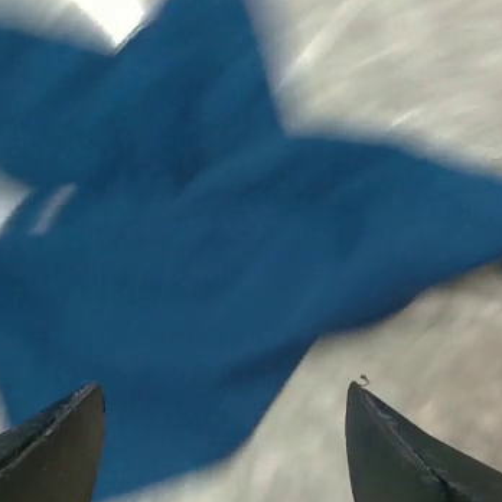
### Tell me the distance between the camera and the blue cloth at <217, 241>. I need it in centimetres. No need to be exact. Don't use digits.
Thirty-three centimetres.

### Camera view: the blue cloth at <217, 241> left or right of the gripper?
Left.

